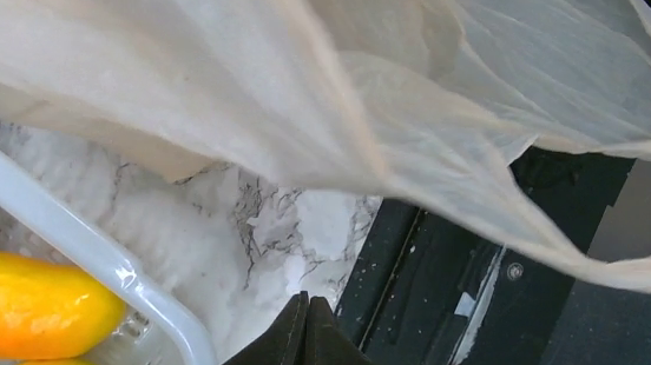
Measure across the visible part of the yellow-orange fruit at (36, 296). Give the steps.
Actual size ≈ 5.3 cm
Edges: (35, 360), (38, 260)
Size in pixels = √((38 - 35)² + (360 - 260)²) = 100 px
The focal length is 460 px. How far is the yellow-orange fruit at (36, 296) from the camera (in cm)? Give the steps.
Distance = focal length · actual size / size in pixels = 460 · 5.3 / 100 = 24.4 cm
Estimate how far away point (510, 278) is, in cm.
32.2
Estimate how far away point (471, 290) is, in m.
0.321
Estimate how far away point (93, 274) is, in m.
0.187
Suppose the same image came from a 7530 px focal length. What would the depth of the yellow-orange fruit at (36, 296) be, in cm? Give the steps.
Distance = focal length · actual size / size in pixels = 7530 · 5.3 / 100 = 399.1 cm
